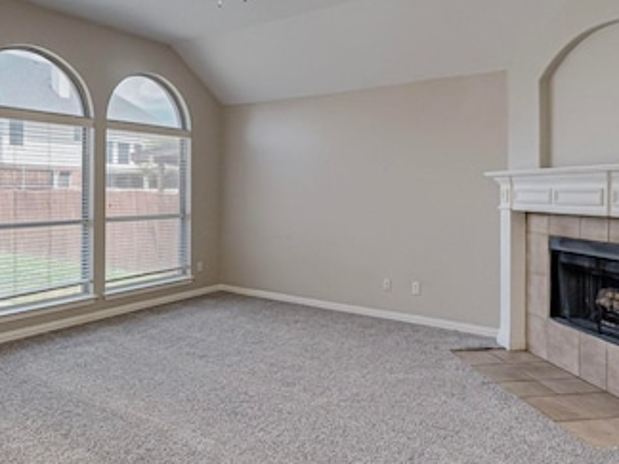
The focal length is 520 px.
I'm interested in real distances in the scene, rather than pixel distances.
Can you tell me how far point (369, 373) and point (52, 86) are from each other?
3805 millimetres

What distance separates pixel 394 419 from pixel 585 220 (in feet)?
6.54

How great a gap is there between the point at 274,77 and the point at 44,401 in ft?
13.2

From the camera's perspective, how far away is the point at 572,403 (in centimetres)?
357

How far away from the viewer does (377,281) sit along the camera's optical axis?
5632mm

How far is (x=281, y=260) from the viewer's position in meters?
6.28

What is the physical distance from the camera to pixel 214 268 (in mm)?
6666

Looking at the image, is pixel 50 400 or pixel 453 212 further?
pixel 453 212

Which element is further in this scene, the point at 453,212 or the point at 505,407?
the point at 453,212

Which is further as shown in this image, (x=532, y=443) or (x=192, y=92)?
(x=192, y=92)

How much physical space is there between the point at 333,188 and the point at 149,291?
2.36 m

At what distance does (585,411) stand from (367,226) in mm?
2679

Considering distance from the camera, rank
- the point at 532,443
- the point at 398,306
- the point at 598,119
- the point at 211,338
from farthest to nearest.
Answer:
the point at 398,306 → the point at 211,338 → the point at 598,119 → the point at 532,443

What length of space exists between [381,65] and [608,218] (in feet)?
8.09

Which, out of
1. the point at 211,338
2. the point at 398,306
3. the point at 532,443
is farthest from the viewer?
the point at 398,306

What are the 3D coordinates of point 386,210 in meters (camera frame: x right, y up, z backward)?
(0.76, 0.24, -5.53)

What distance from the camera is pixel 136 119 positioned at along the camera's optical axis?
17.9ft

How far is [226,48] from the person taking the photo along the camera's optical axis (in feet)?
18.0

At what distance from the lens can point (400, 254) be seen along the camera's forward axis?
216 inches

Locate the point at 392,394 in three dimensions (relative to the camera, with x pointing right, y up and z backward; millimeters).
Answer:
(508, -1038, -3572)

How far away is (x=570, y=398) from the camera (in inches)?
144

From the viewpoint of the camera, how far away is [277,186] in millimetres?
6226

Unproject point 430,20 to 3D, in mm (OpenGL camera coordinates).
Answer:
(1017, 1840, -4489)
